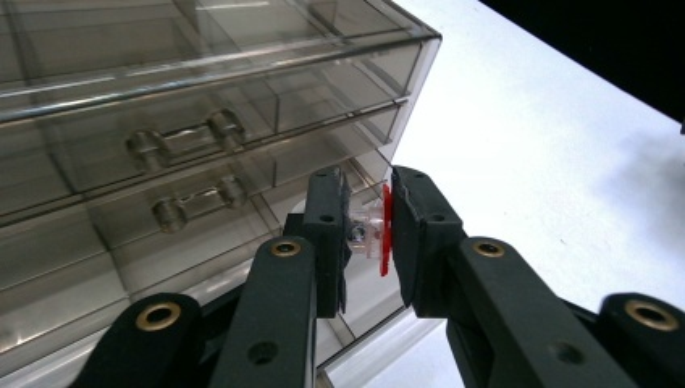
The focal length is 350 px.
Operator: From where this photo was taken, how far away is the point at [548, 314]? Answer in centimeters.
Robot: 5.5 centimeters.
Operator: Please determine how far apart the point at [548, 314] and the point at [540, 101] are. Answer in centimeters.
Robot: 35.8 centimeters.
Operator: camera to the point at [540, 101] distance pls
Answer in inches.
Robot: 13.8 inches.
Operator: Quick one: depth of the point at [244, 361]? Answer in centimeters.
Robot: 4.8 centimeters.
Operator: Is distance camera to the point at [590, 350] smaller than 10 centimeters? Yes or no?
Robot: Yes.
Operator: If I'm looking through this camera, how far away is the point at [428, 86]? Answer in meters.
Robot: 0.325 meters.
